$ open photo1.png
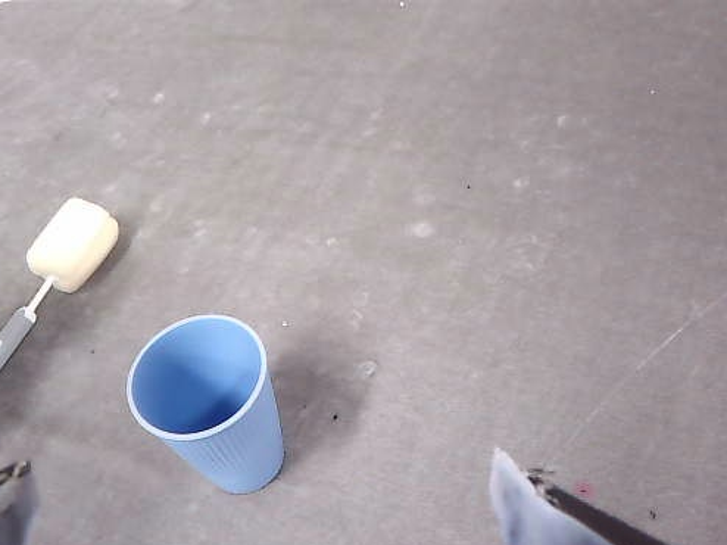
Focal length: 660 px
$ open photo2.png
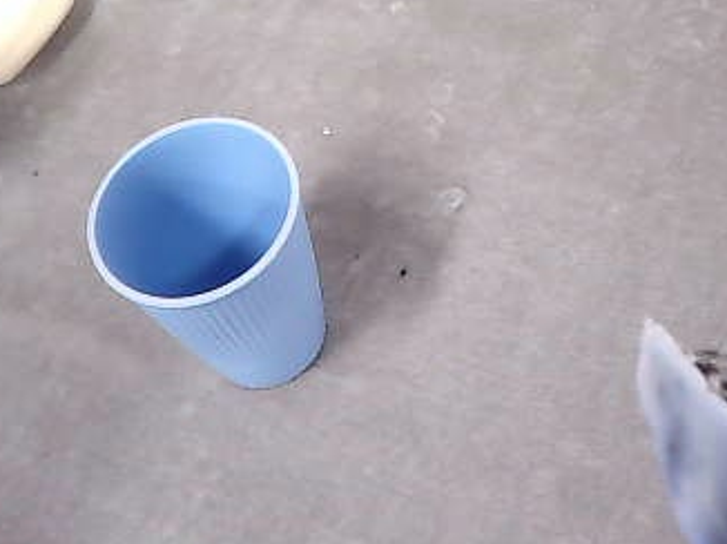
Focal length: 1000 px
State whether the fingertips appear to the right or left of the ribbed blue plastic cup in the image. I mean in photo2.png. Right
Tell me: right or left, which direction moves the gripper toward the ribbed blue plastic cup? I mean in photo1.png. Left
